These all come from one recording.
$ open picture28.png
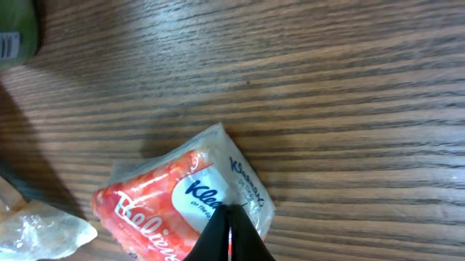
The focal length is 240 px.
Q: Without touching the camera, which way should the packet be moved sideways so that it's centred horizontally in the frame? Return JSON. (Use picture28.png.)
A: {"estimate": "right"}
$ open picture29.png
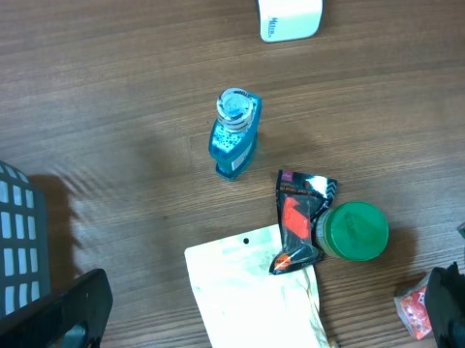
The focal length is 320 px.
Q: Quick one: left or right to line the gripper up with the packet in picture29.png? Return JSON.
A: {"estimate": "right"}
